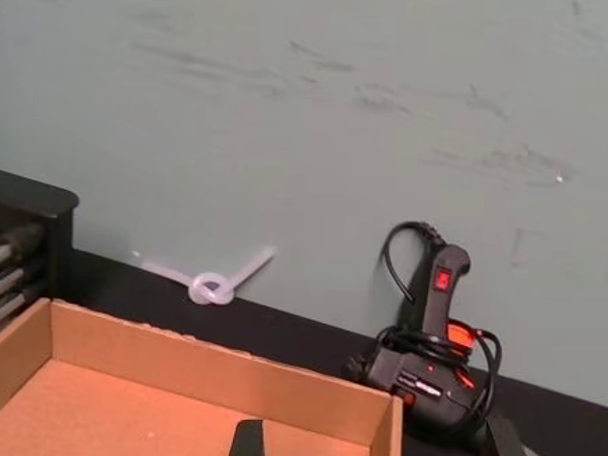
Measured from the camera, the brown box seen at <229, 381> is 30.0 cm away.
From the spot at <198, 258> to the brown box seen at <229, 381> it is 12.7 cm.
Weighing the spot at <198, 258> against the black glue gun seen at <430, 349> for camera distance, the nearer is the black glue gun seen at <430, 349>.
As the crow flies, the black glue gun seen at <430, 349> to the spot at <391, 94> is 15.0 cm.
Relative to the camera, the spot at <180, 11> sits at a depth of 34.0 cm.
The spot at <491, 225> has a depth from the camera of 33.8 cm.
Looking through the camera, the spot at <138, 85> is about 36.6 cm away.
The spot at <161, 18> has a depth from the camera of 34.5 cm.
